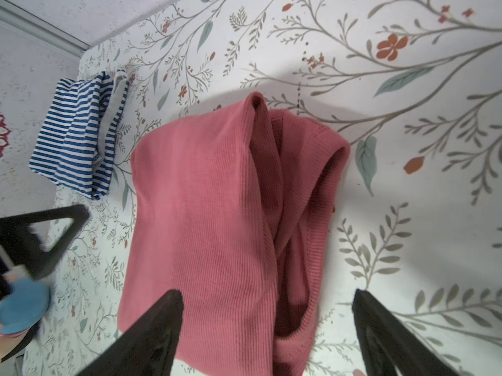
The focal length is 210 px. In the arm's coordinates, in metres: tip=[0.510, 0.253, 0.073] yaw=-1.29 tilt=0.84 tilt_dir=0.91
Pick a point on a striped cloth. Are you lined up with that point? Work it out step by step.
Striped cloth: at (72, 155)
Where the gripper would land if it went straight down: (310, 282)
Gap right in the image ≈ -0.369 m
Gap up in the image ≈ 0.131 m
Image right, in the arm's axes = (cos(yaw), sin(yaw)) = (cos(-1.29), sin(-1.29)) = (0.277, -0.961)
Image up, in the arm's axes = (-sin(yaw), cos(yaw)) = (0.961, 0.277)
Move = gap right * image right + gap up * image up = -0.369 * (0.277, -0.961) + 0.131 * (0.961, 0.277) = (0.024, 0.391) m
Target = tip + move = (0.510, 0.253) + (0.024, 0.391) = (0.534, 0.644) m
Length of the move = sqrt(0.024^2 + 0.391^2) = 0.392 m
Lined up (within 0.02 m)? 0.392 >= 0.02, so no
